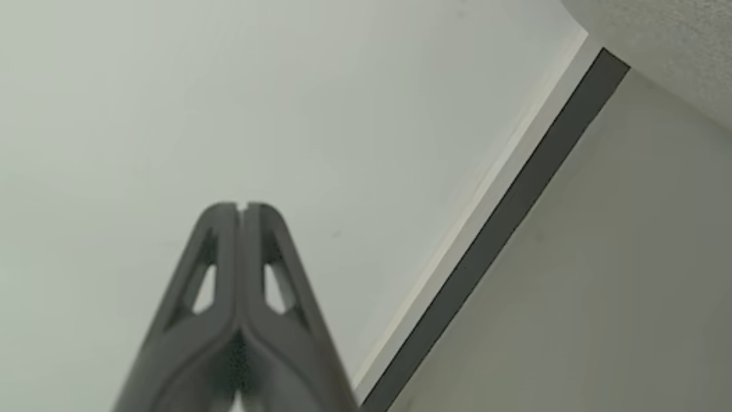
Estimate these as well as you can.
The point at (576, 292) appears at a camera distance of 73 cm.
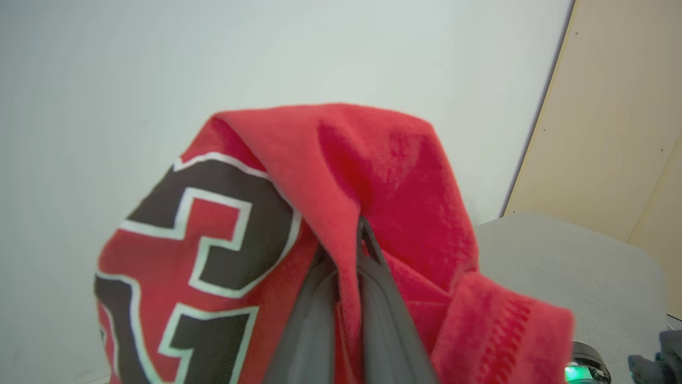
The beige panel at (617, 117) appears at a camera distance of 105 cm.
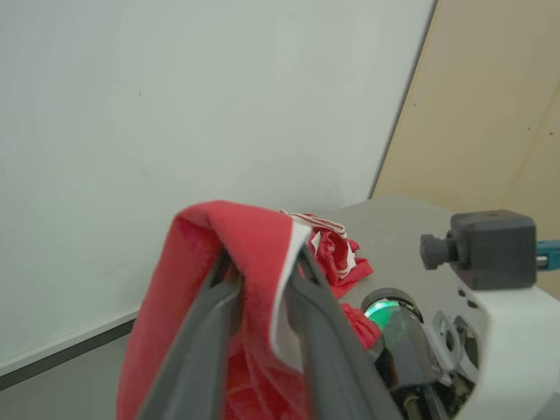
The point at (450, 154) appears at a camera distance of 141 cm.
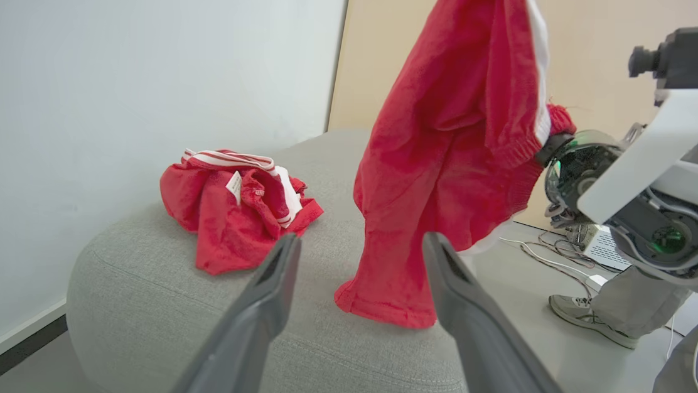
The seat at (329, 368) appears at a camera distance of 31 cm.
